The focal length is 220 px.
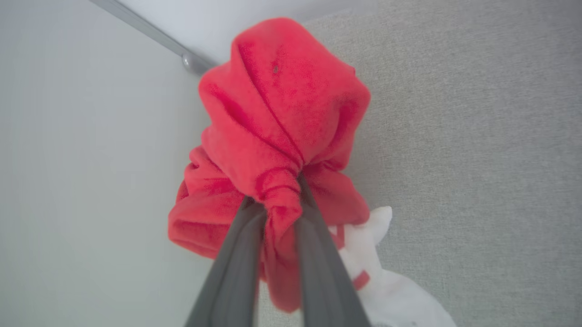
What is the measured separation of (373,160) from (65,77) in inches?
16.64

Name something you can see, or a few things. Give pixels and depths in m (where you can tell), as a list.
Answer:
- white sleeve (387, 290)
- grey metal strip (149, 32): 0.432 m
- garment (282, 90)

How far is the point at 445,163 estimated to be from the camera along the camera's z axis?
0.223 metres

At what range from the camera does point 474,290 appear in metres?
0.203

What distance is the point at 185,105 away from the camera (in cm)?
51.0

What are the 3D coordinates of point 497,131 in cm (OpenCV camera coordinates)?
(20.3, -2.4, 21.1)

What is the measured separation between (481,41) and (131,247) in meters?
0.555

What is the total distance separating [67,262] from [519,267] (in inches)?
20.05

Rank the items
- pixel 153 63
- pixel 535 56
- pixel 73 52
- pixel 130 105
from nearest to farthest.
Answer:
pixel 535 56
pixel 73 52
pixel 130 105
pixel 153 63

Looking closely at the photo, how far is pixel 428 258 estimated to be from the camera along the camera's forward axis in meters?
0.219

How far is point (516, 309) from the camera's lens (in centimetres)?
19.0

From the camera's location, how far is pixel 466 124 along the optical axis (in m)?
0.221

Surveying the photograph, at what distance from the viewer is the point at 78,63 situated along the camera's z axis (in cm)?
31.1

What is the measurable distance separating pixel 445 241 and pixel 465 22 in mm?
240

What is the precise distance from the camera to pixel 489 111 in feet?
0.708

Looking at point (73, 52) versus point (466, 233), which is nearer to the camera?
point (466, 233)

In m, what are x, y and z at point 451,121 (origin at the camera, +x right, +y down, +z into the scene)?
(0.167, -0.036, 0.226)

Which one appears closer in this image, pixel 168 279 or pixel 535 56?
pixel 535 56
